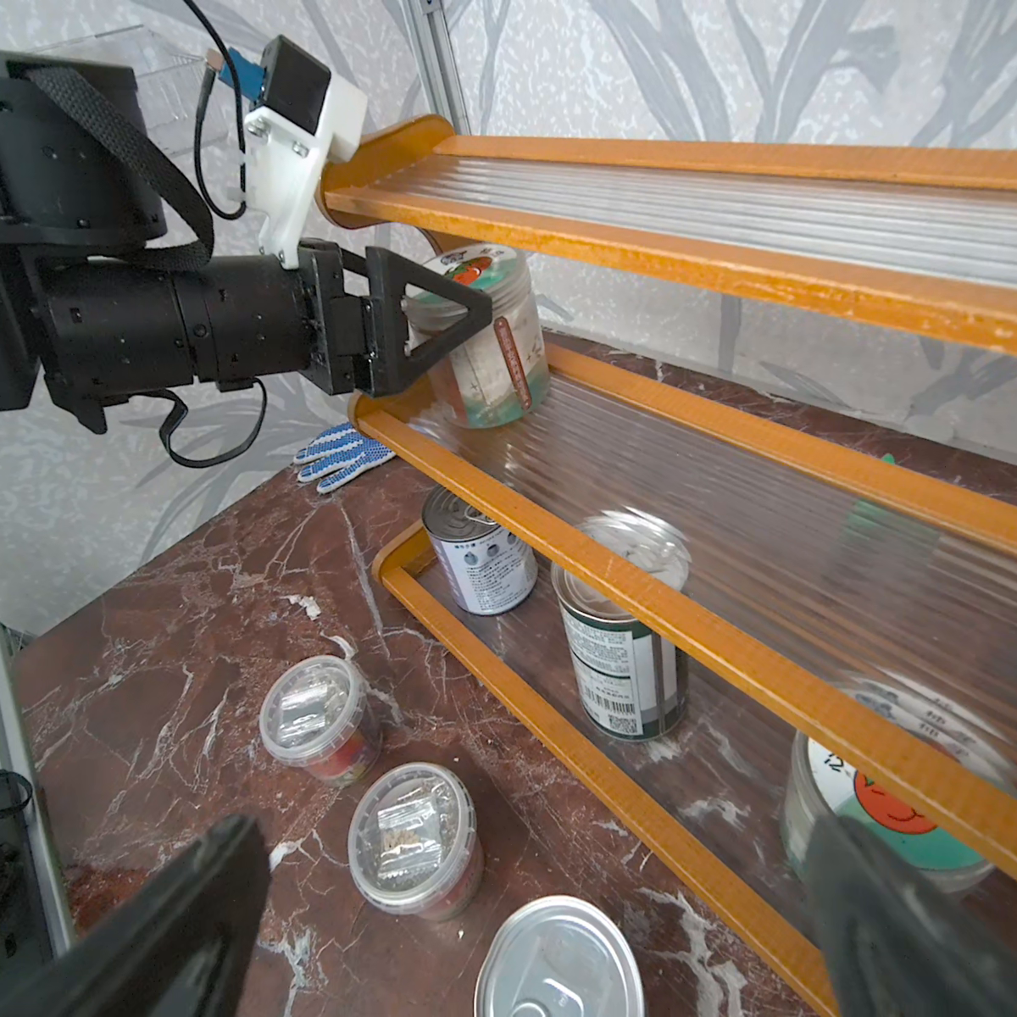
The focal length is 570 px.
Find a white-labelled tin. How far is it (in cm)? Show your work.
Location: (486, 563)
Edges: (424, 527), (526, 597)
Apparent span = √((526 − 424)² + (597 − 527)²) = 124 px
True span ≈ 10.0 cm
Depth = focal length × true span ÷ apparent span = 570 × 10.0 ÷ 124 = 46.0 cm
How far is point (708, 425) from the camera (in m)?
0.344
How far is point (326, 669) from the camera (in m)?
0.402
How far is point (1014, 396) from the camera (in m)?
0.486
